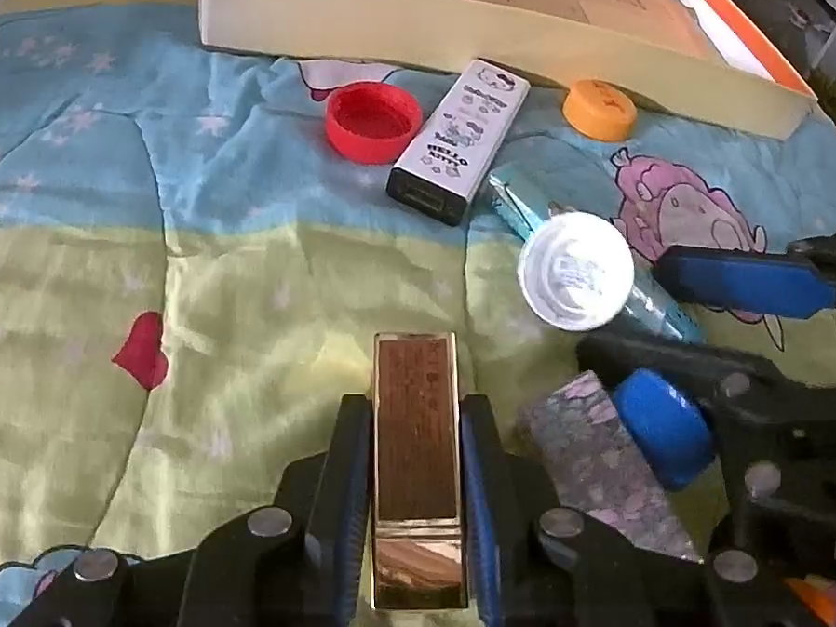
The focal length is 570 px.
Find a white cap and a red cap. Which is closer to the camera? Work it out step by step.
White cap: pixel (576, 272), depth ≈ 15.1 cm
Red cap: pixel (375, 120), depth ≈ 18.3 cm
Depths: 15.1 < 18.3
Closer: white cap
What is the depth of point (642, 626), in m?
0.054
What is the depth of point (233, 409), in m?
0.119
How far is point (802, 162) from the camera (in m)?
0.258
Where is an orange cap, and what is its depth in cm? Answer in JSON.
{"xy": [598, 108], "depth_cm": 20.7}
